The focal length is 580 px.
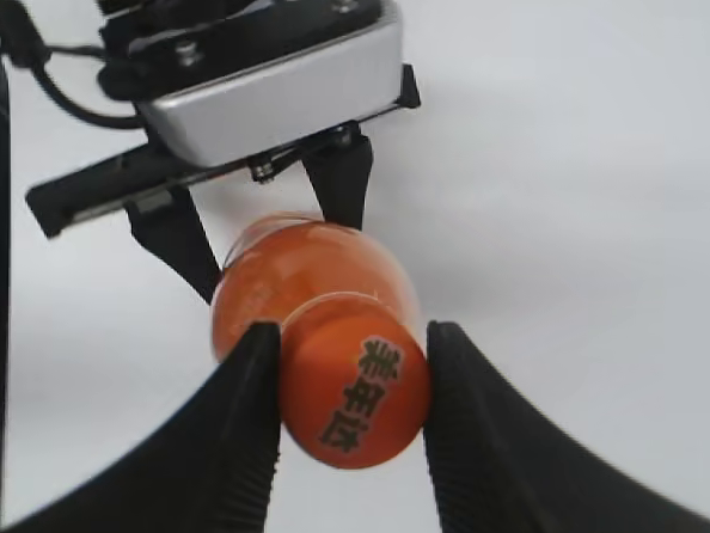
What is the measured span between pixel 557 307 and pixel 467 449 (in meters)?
0.310

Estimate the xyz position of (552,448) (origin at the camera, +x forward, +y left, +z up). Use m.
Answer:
(0.076, -0.025, -0.023)

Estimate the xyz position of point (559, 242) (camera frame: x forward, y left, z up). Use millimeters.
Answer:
(371, -130, 16)

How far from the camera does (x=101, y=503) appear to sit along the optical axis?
0.065 m

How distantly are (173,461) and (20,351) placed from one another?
29.2 cm

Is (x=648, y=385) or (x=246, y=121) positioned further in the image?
(x=648, y=385)

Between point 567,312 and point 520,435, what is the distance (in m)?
0.316

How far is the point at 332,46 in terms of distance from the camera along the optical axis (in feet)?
0.496

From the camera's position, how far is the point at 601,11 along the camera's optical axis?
14.46 inches

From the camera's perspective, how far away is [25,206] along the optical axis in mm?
317

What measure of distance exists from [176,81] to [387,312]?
0.263 ft

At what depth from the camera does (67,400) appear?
0.325 m

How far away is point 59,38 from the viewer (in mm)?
315

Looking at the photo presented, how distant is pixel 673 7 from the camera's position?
0.375m

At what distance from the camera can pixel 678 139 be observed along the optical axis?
0.380 m

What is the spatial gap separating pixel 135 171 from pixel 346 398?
154mm

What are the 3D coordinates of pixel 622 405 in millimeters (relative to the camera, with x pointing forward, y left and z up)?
(383, -172, -90)

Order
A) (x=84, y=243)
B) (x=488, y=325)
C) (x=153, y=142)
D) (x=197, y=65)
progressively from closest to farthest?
(x=197, y=65) → (x=153, y=142) → (x=84, y=243) → (x=488, y=325)

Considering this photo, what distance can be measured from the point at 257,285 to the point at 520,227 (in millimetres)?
259

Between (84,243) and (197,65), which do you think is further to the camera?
(84,243)

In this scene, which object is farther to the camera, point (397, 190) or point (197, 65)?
point (397, 190)

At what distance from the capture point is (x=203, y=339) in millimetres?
336

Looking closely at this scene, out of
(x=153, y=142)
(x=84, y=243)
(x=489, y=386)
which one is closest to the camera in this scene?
(x=489, y=386)
